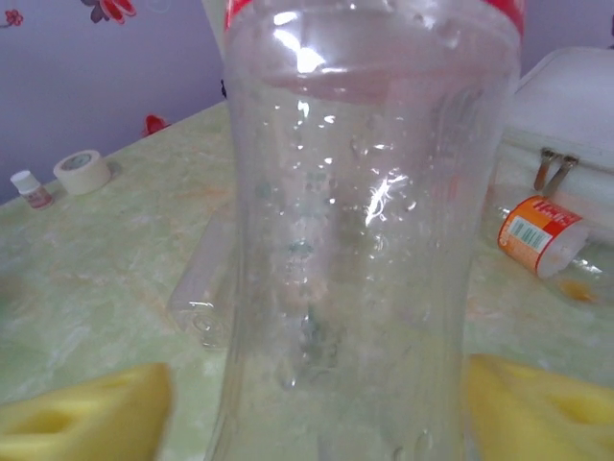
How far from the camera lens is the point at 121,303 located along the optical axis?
375 millimetres

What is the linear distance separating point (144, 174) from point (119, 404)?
1.795 ft

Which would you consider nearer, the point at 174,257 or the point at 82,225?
the point at 174,257

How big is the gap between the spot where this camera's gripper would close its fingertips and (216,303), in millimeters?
210

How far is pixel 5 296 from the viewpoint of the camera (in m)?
0.41

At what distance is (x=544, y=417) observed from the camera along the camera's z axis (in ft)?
0.20

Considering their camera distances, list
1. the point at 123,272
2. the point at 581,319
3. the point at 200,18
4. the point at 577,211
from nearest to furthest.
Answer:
the point at 581,319
the point at 577,211
the point at 123,272
the point at 200,18

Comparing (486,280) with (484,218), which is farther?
(484,218)

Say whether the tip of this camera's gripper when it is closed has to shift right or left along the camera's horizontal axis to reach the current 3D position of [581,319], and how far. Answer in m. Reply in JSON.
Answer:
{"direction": "right", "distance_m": 0.211}

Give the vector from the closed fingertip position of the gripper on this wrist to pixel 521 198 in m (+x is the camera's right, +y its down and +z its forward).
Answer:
(0.181, -0.065, 0.228)

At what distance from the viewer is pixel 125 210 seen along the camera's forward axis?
496 mm

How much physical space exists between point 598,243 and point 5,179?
2.657 feet

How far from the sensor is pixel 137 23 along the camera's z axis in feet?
2.08

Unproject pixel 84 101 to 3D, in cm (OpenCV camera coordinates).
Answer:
(-38.6, -22.3, 63.5)

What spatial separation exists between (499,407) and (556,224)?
10.56 inches

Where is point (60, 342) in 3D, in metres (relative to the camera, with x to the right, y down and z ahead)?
(-0.236, 0.105, 0.351)

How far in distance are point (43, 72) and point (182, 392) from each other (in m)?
0.57

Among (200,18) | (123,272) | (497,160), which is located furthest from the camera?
(200,18)

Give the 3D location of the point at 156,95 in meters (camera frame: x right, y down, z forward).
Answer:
(-0.291, -0.258, 0.706)

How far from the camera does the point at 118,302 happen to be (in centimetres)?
37.8

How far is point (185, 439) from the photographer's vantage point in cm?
26.9

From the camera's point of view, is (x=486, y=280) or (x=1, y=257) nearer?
(x=486, y=280)

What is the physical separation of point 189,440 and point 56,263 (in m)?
0.29

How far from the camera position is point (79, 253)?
0.45 metres

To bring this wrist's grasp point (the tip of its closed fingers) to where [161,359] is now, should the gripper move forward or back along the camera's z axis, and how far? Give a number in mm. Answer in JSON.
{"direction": "forward", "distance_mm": 228}

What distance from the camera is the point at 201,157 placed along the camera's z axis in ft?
1.86

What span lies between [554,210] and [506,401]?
0.927 feet
